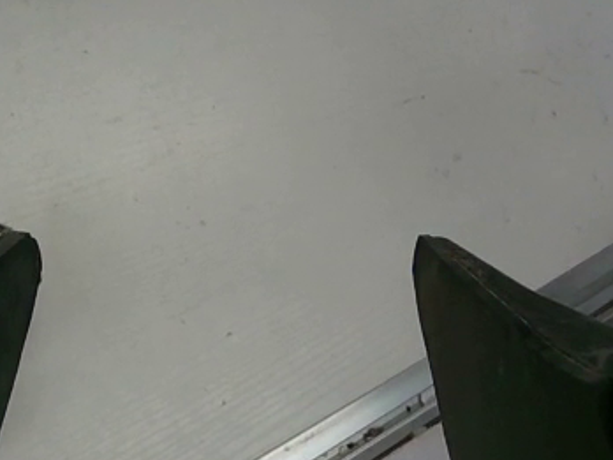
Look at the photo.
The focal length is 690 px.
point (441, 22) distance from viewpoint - 50.0cm
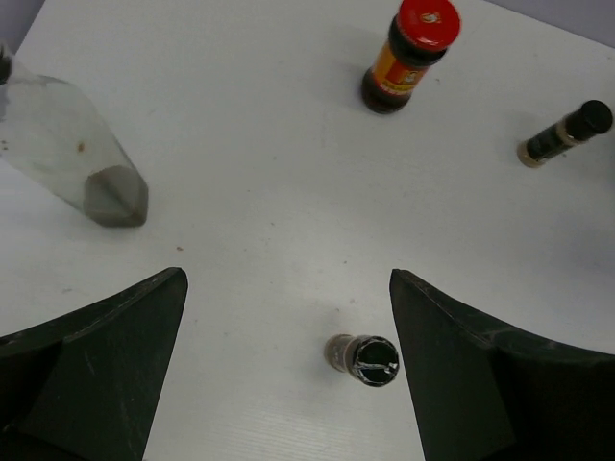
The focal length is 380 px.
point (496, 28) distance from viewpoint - 55.9cm
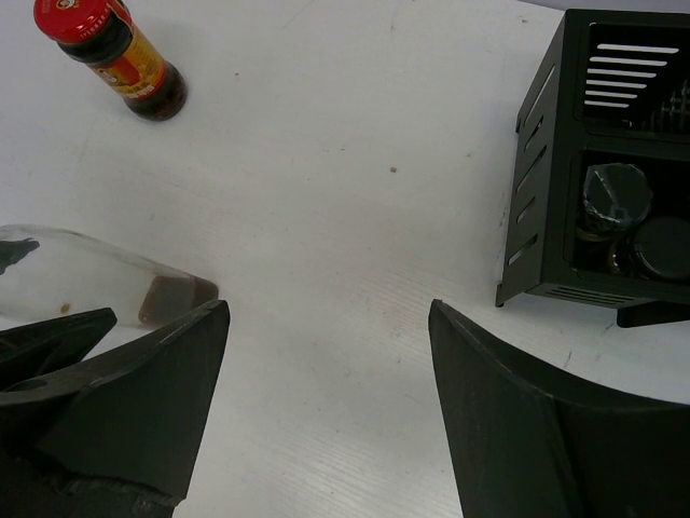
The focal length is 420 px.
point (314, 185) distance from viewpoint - 41.7cm
